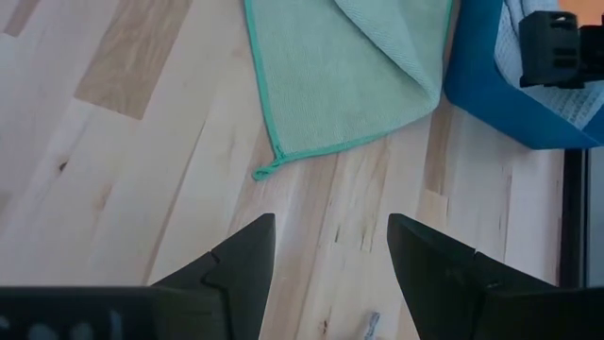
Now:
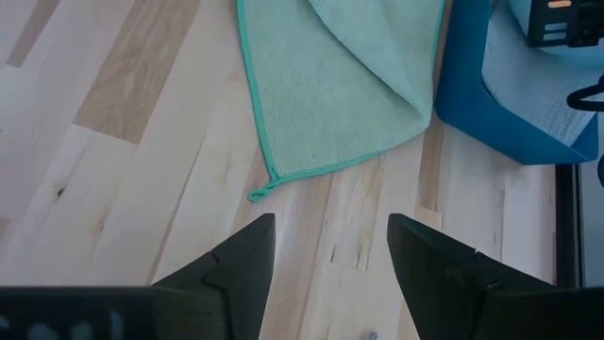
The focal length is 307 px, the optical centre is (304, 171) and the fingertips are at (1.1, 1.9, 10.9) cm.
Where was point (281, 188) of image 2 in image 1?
[286, 167]
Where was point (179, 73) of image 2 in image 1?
[182, 47]
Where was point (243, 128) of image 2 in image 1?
[248, 106]
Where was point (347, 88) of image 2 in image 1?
[354, 66]
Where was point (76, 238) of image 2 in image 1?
[78, 215]
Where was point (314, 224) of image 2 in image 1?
[318, 204]
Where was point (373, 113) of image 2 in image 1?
[380, 92]
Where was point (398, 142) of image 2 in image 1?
[405, 122]
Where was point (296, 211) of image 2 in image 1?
[300, 190]
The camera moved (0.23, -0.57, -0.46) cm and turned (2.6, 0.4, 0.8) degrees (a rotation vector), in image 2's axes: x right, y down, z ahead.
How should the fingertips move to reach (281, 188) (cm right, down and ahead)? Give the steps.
In image 1: (286, 167)
Lens distortion: small
With the camera's turn undone = (286, 167) rotated by (-2.6, -0.4, -0.8) degrees = (284, 181)
Parallax in y = 181 - 188 = -7 px, too small to triangulate
Depth ~ 26.9 cm
Right of the camera = (x - centre x) * depth / focal length = (281 - 304) * 26.9 / 307 = -2.0 cm
Down from the camera = (y - centre y) * depth / focal length = (188 - 171) * 26.9 / 307 = 1.5 cm
From the fingertips = (right, down, depth) - fingertips = (-2.0, 1.5, 26.9) - (1.1, 1.9, 10.9) = (-3.1, -0.4, 16.0) cm
Between the fingers? no
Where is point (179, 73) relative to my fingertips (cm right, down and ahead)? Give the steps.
In image 1: (182, 47)
Lens distortion: small
With the camera's turn undone = (182, 47) rotated by (-2.6, -0.4, -0.8) degrees = (180, 64)
Parallax in y = 64 - 73 = -9 px, too small to triangulate
Depth ~ 25.6 cm
Right of the camera = (x - centre x) * depth / focal length = (179 - 304) * 25.6 / 307 = -10.4 cm
Down from the camera = (y - centre y) * depth / focal length = (73 - 171) * 25.6 / 307 = -8.2 cm
From the fingertips = (right, down, depth) - fingertips = (-10.4, -8.2, 25.6) - (1.1, 1.9, 10.9) = (-11.5, -10.1, 14.7) cm
Between the fingers? no
